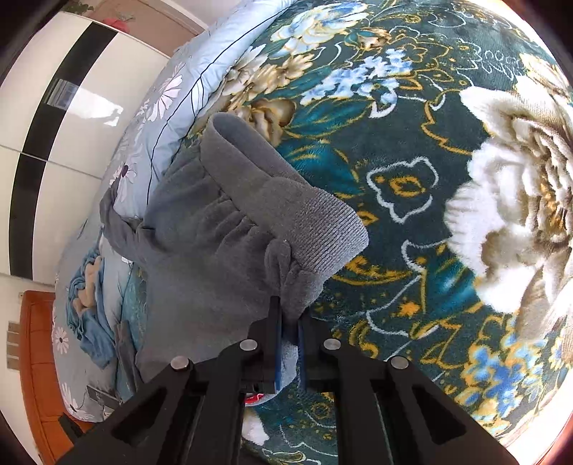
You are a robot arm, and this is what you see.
Q: How much distance separates the camera from the point at 386,205?
A: It's roughly 5.7 inches from the lens.
Q: For this image, determine the depth of the point at 148,152.
A: Estimated at 13.3 inches.
Q: In this picture, how far from the camera is the point at 314,306?
A: I'd estimate 6.3 inches.
Q: Work out which of the point at 110,162 and the point at 268,371 is closer to the camera.
A: The point at 268,371, by the look of it.
Q: Where along the depth axis is the point at 412,201, counting from the camera?
A: Around 5.3 inches.
